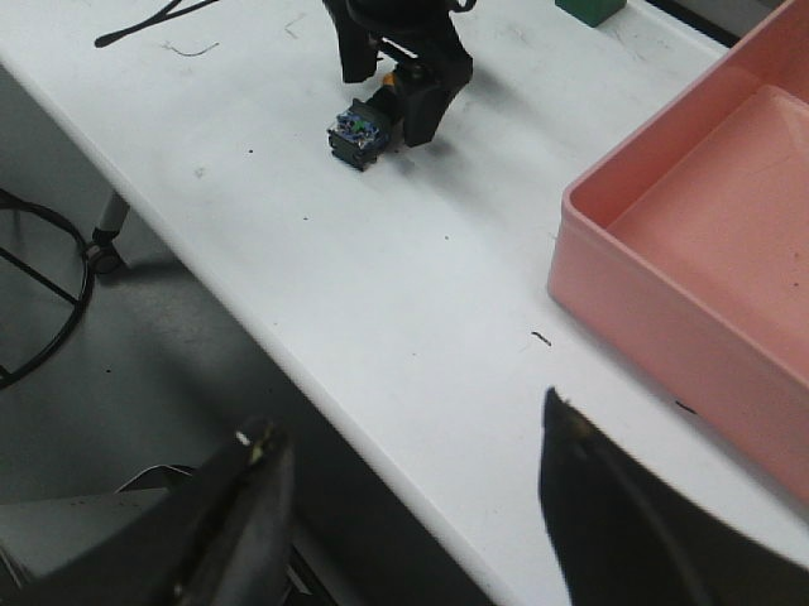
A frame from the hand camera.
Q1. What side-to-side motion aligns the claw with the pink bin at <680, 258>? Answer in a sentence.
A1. The TCP must translate sideways to align with the pink bin at <680, 258>, by 0.194 m to the right.

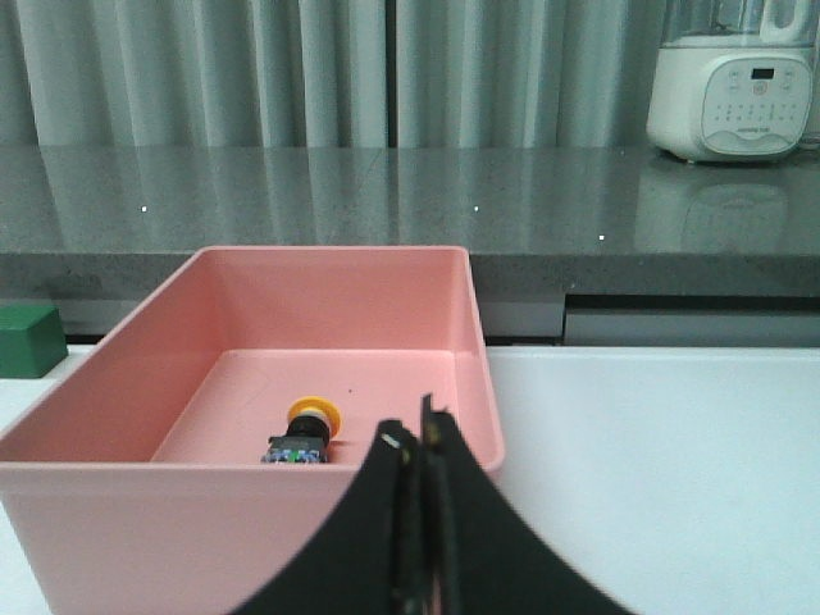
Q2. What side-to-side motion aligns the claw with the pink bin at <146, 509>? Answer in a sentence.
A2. The TCP must translate sideways to align with the pink bin at <146, 509>, by 0.122 m to the left.

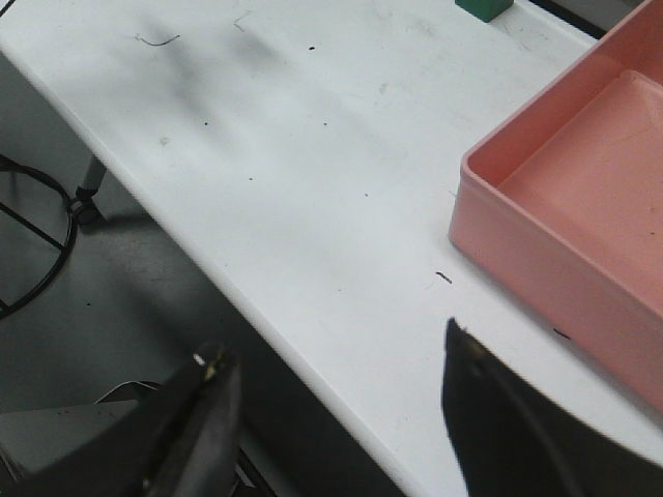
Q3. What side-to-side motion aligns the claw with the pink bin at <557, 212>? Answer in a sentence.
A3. The TCP must translate sideways to align with the pink bin at <557, 212>, by 0.195 m to the right.

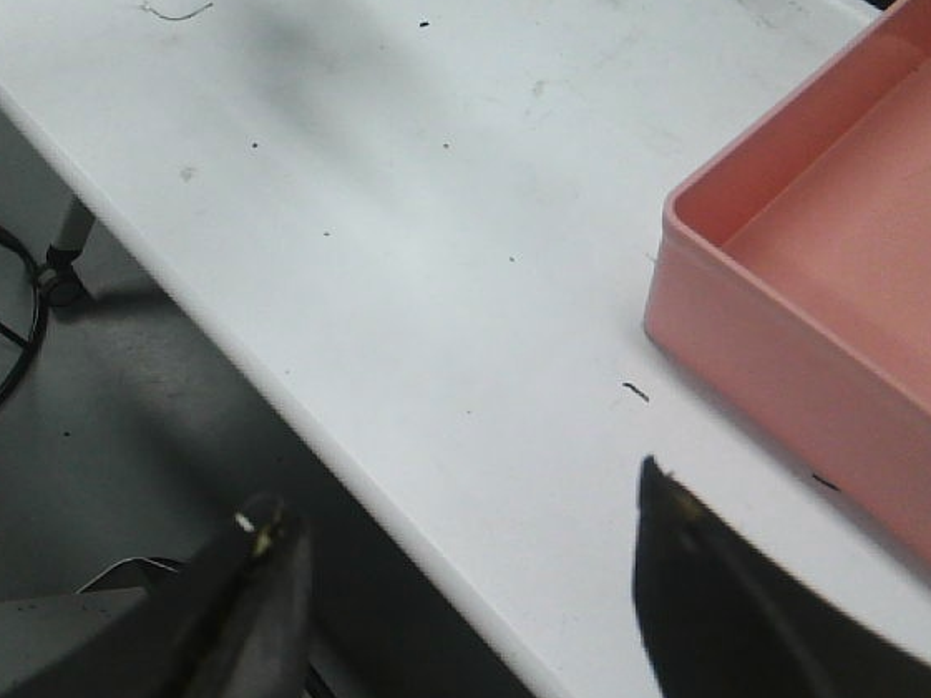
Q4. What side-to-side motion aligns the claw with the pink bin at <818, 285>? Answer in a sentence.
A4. The TCP must translate sideways to align with the pink bin at <818, 285>, by 0.195 m to the right.

